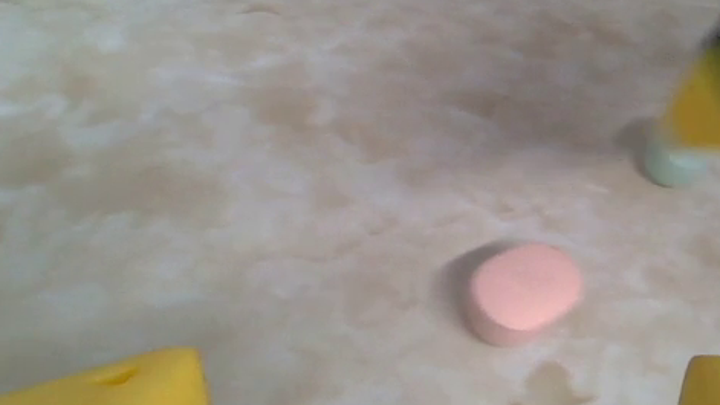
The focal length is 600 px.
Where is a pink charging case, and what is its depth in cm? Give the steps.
Location: (523, 289)
Endpoints: (468, 323), (573, 260)
Apparent size = √((573 − 468)² + (323 − 260)²) = 122 px
Actual size ≈ 6.2 cm
Depth = focal length × actual size ÷ apparent size = 600 × 6.2 ÷ 122 = 30.5 cm
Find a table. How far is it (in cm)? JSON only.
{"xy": [190, 22], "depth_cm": 39.4}
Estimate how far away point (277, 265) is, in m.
0.291
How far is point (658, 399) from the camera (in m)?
0.290
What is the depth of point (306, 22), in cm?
42.1
